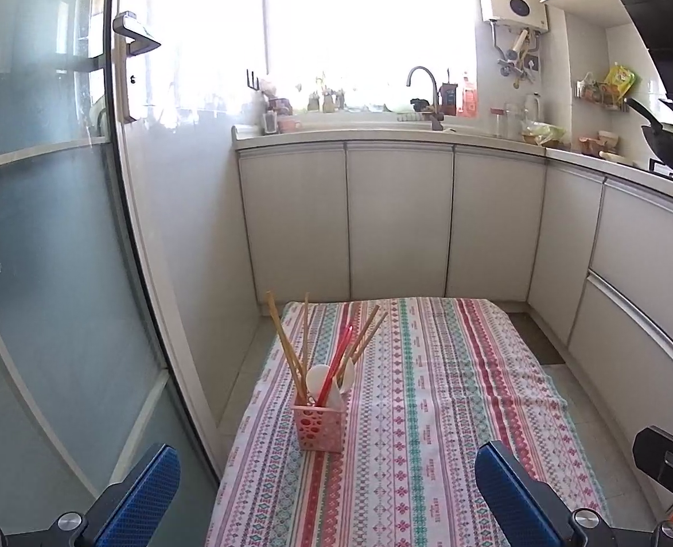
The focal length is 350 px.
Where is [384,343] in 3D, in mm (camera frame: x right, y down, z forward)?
(110, 159, 793)

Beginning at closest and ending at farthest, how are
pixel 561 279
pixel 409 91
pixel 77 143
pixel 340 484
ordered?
pixel 77 143, pixel 340 484, pixel 561 279, pixel 409 91

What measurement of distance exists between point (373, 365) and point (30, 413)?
62.7 centimetres

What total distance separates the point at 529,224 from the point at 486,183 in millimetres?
267

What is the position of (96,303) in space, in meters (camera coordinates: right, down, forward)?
(-0.292, 0.023, 0.358)

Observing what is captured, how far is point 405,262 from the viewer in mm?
1434

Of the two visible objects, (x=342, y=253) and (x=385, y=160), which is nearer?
(x=385, y=160)

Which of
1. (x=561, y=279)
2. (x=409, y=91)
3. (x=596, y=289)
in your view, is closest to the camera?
(x=596, y=289)

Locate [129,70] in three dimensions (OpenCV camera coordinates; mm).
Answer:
(-280, -305, 377)

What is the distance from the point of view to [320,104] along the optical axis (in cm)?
174.3

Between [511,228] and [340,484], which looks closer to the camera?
[340,484]

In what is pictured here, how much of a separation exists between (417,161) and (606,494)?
1274 mm

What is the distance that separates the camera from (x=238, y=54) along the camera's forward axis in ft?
4.129

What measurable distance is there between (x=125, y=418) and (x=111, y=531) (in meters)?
0.414

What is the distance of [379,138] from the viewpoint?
1.239m

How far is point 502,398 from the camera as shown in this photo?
0.595 metres

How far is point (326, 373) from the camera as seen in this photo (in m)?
0.514

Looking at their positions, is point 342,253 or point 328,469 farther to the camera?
point 342,253

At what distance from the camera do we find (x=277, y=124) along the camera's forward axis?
1.617 m

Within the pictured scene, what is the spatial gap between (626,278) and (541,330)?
667 mm

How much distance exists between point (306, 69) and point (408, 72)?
0.602 meters

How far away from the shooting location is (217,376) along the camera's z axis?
100.7 centimetres

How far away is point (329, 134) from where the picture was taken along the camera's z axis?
1238 millimetres
